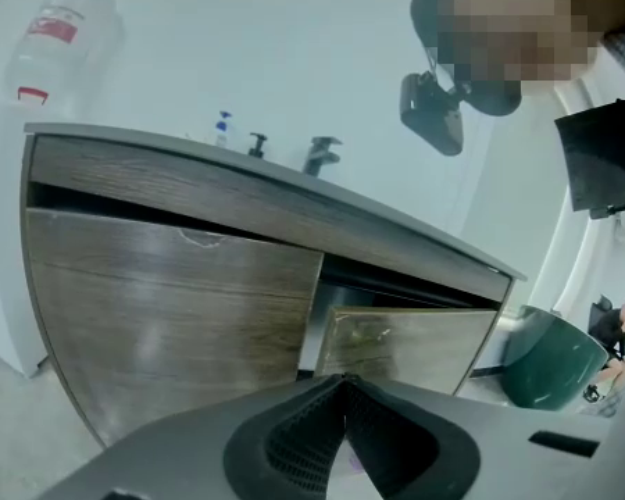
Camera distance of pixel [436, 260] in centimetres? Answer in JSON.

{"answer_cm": 25.2}

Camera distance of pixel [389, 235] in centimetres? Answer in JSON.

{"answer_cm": 23.2}

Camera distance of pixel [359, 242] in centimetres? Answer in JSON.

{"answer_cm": 22.8}

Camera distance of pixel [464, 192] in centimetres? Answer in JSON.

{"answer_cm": 77.7}

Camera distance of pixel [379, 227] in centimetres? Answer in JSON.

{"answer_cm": 22.8}

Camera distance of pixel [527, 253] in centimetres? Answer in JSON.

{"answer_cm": 105.5}

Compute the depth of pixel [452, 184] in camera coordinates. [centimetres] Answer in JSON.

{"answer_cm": 75.5}

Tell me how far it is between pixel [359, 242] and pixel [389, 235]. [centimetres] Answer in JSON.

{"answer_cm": 3.9}

